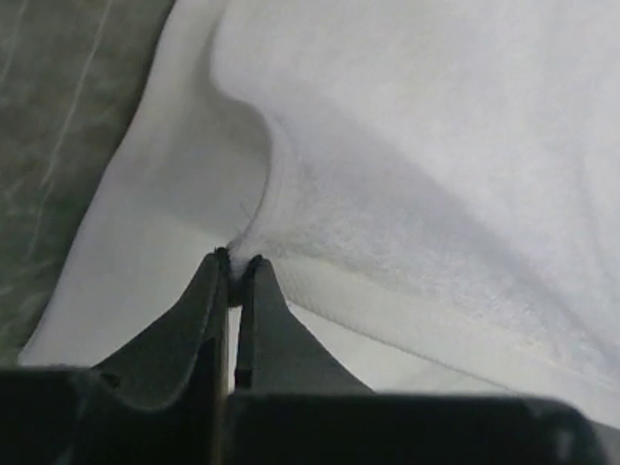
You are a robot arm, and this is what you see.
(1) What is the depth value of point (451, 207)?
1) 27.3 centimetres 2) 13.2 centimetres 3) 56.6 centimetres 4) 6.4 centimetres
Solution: 1
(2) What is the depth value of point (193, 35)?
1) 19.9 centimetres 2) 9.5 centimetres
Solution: 1
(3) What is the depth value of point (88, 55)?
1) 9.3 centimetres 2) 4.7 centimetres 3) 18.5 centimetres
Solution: 3
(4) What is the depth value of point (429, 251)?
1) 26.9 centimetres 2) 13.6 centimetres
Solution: 1
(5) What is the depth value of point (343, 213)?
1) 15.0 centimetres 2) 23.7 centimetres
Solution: 2
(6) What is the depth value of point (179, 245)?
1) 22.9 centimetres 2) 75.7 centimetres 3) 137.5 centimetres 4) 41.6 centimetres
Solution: 1
